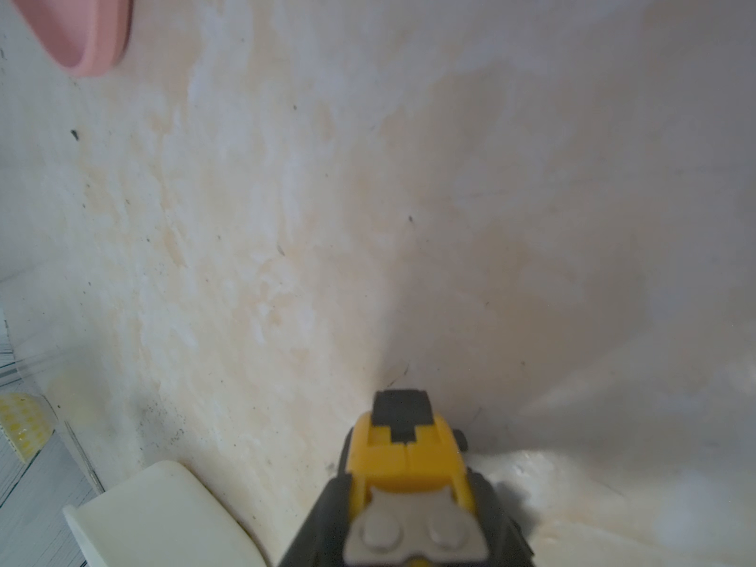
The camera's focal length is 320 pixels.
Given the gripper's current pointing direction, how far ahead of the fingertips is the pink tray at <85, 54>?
About 84 mm.
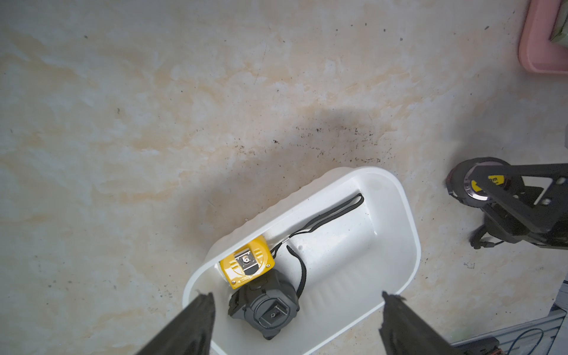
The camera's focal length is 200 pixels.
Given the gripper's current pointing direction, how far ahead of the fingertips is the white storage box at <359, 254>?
About 153 mm.
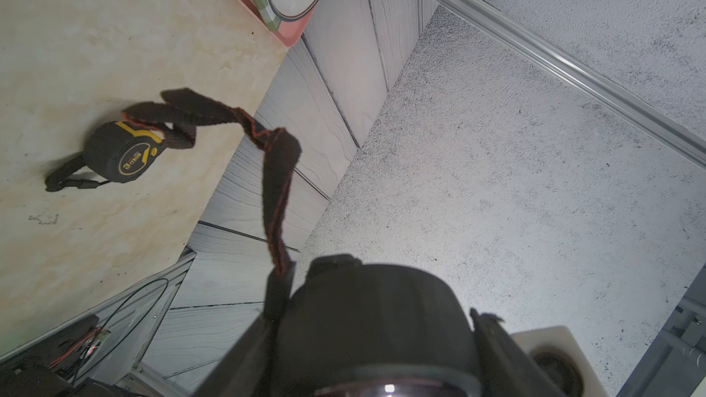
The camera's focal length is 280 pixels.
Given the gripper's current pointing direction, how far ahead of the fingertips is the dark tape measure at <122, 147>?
About 191 mm.
